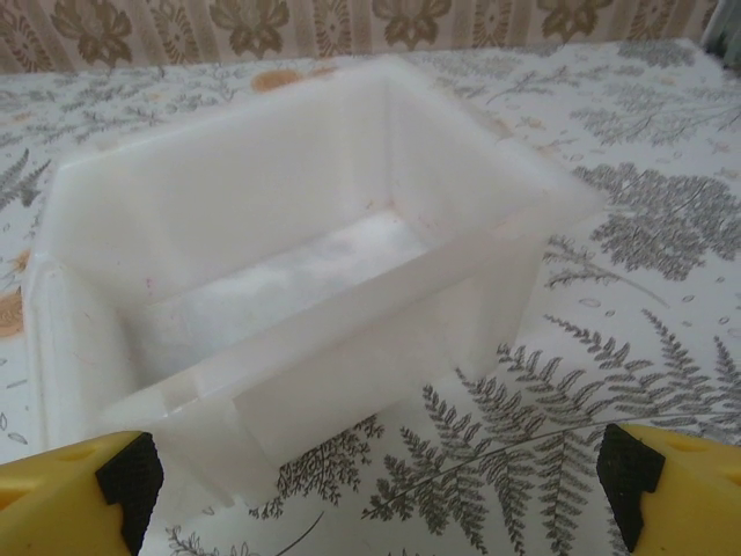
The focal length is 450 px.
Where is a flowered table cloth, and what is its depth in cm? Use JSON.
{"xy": [475, 466], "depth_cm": 15.9}
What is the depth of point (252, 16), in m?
0.38
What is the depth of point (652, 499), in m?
0.08
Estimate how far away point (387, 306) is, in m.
0.11
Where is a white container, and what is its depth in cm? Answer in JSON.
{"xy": [256, 271], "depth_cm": 22.5}
